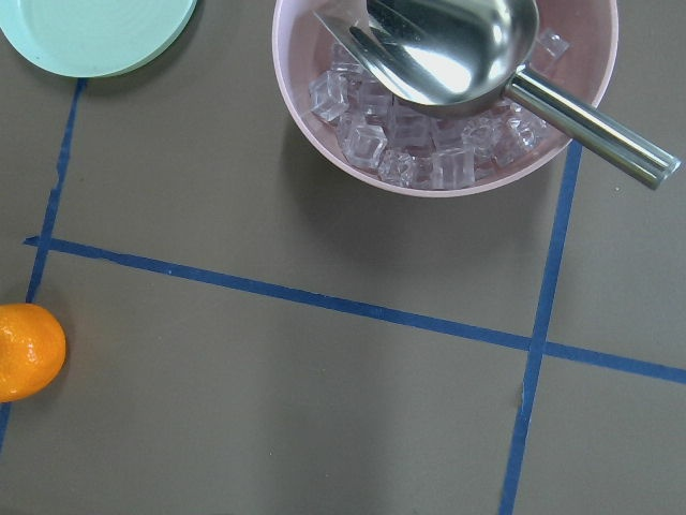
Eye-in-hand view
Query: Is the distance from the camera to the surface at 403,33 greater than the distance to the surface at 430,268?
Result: No
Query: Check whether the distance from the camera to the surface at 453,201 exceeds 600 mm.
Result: No
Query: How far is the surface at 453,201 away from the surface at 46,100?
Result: Approx. 353 mm
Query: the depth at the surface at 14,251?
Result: Approx. 417 mm
